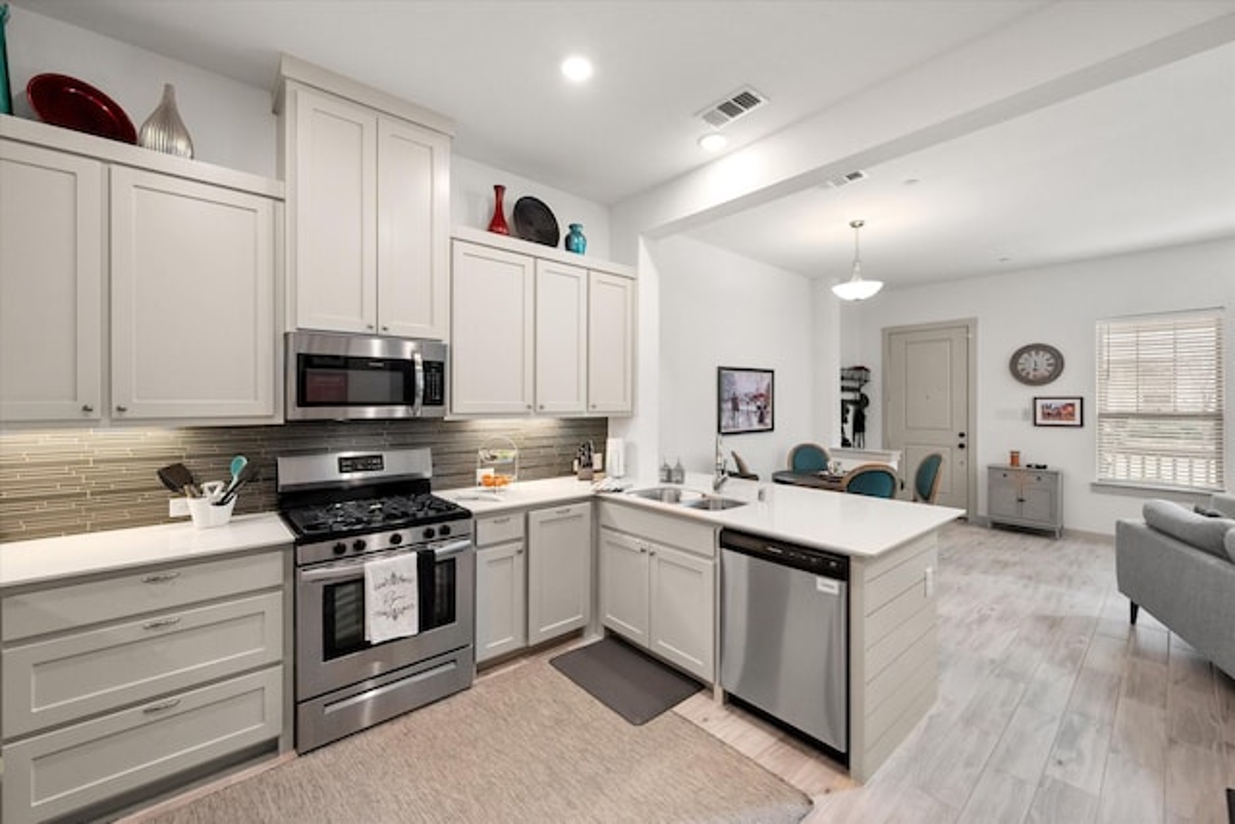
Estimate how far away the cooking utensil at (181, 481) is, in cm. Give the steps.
Opposite edges: (157, 471), (200, 491)
Physical size ≈ 20.5 cm
Size in pixels = √((200 - 157)² + (491 - 471)²) = 47 px
Focal length ≈ 500 px
Distance from the camera = focal length × physical size / size in pixels = 500 × 20.5 / 47 = 218.1 cm
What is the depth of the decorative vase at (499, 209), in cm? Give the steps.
Opposite edges: (504, 185), (497, 234)
Physical size ≈ 30.3 cm
Size in pixels = √((504 - 497)² + (234 - 185)²) = 49 px
Distance from the camera = focal length × physical size / size in pixels = 500 × 30.3 / 49 = 309.2 cm
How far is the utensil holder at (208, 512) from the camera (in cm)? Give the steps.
Opposite edges: (188, 506), (235, 503)
Physical size ≈ 20.2 cm
Size in pixels = √((235 - 188)² + (506 - 503)²) = 47 px
Distance from the camera = focal length × physical size / size in pixels = 500 × 20.2 / 47 = 214.9 cm
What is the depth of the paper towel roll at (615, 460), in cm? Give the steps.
Opposite edges: (615, 437), (615, 478)
Physical size ≈ 29.0 cm
Size in pixels = 478 - 437 = 41 px
Distance from the camera = focal length × physical size / size in pixels = 500 × 29.0 / 41 = 353.7 cm
